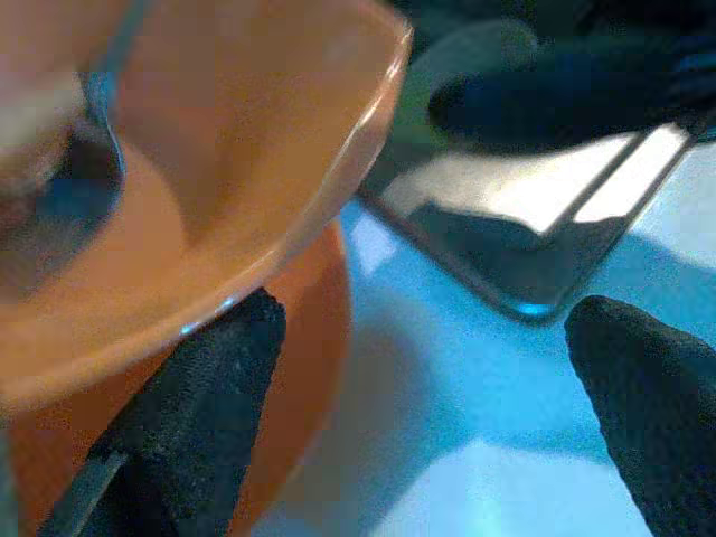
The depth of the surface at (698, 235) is twenty centimetres.
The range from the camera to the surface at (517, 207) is eighteen centimetres.
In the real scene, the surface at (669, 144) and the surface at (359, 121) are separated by nineteen centimetres, point to point.
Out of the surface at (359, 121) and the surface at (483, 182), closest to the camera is the surface at (359, 121).
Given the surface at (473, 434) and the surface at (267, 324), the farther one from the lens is the surface at (473, 434).
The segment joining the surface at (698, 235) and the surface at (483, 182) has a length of ten centimetres.
